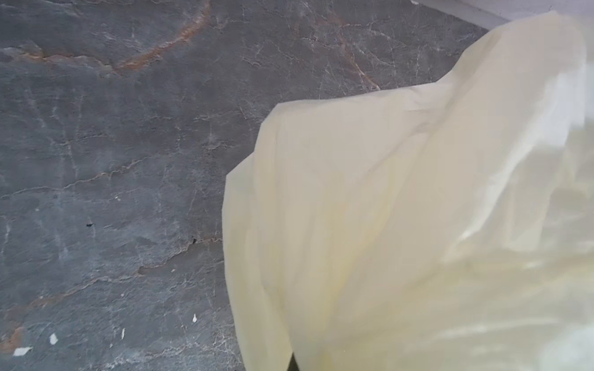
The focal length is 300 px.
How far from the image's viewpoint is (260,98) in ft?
0.727

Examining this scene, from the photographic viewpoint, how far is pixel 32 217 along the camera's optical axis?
17.8 cm

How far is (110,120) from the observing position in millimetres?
193

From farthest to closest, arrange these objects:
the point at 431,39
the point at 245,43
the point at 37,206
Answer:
the point at 431,39
the point at 245,43
the point at 37,206

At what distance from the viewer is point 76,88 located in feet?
0.620

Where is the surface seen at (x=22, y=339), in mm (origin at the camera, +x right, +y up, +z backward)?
(-148, -78, -173)

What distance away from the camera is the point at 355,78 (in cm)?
24.7

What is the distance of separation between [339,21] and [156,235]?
20.6 centimetres

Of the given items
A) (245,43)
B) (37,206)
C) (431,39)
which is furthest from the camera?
(431,39)

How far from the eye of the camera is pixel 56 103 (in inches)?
7.31

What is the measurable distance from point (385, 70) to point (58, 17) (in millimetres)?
230

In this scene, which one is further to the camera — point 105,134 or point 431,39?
point 431,39

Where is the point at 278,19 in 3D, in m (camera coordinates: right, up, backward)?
(-0.013, 0.119, -0.230)

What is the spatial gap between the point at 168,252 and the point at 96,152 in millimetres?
71

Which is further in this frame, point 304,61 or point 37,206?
point 304,61

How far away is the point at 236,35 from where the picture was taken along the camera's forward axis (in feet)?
0.722

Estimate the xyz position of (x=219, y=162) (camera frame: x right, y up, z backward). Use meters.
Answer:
(-0.052, 0.015, -0.210)

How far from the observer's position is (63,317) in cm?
17.9

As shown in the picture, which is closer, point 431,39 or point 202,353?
point 202,353

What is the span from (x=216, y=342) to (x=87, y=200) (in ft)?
0.375

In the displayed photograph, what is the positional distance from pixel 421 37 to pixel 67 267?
1.038 ft

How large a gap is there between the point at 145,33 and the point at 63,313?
0.544ft

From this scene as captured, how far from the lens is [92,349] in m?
0.182
